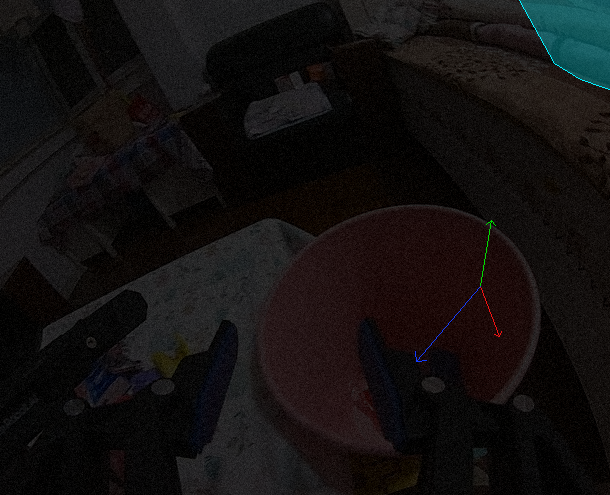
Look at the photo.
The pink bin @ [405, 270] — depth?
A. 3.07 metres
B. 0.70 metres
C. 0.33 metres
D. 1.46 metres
C
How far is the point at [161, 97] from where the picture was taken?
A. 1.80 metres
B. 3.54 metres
A
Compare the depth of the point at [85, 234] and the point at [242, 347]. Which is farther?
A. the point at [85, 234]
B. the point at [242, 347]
A
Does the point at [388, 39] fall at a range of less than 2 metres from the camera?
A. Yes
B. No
A
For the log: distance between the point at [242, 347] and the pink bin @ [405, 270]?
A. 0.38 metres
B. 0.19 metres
B
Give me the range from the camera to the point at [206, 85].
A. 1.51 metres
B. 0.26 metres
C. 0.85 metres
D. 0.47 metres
A
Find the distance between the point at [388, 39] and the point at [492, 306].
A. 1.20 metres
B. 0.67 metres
A
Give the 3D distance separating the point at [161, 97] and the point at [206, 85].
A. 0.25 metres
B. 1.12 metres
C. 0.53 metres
C
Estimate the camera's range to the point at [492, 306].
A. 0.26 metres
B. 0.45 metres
A
